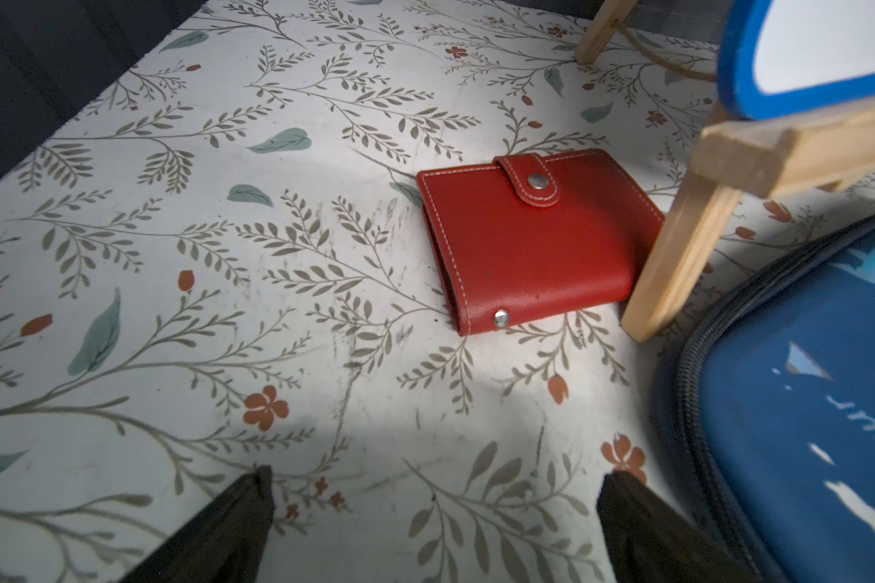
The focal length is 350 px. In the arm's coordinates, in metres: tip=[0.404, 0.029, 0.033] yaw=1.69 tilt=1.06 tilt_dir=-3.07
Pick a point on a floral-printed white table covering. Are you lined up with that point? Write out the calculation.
Floral-printed white table covering: pixel (203, 331)
Spot straight below the gripper: (426, 495)
Offset right in the image ≈ -0.083 m
Offset up in the image ≈ 0.049 m
Image right, in the arm's axes = (cos(yaw), sin(yaw)) = (cos(1.69), sin(1.69)) = (-0.119, 0.993)
Image up, in the arm's axes = (-sin(yaw), cos(yaw)) = (-0.993, -0.119)
Move = offset right × image right + offset up × image up = -0.083 × (-0.119, 0.993) + 0.049 × (-0.993, -0.119) = (-0.039, -0.088) m
Target = tip + move = (0.404, 0.029) + (-0.039, -0.088) = (0.365, -0.059) m
Distance to move = √((-0.039)² + (-0.088)²) = 0.096 m
Lined up (within 0.02 m)? 0.096 ≥ 0.02, so no
